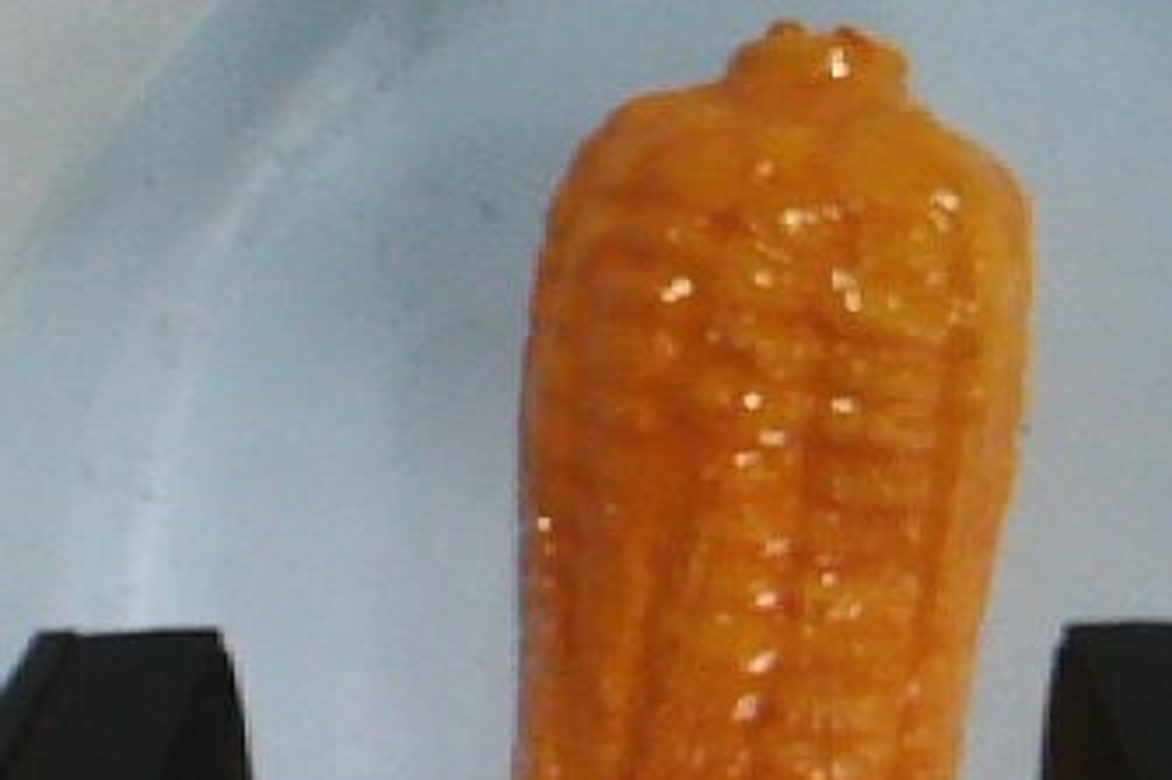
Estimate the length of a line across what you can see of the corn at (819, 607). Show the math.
Physical size ≈ 3.6 cm
Edges: (524, 591), (985, 616)
Size in pixels = √((985 − 524)² + (616 − 591)²) = 462 px
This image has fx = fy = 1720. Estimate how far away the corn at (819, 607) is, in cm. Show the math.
Distance = focal length × physical size ÷ size in pixels = 1720 × 3.6 ÷ 462 = 13.4 cm
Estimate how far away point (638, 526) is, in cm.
12.9
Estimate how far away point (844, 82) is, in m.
0.132
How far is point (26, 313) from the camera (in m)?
0.175
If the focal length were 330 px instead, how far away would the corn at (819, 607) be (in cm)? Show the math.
Distance = focal length × physical size ÷ size in pixels = 330 × 3.6 ÷ 462 = 2.6 cm
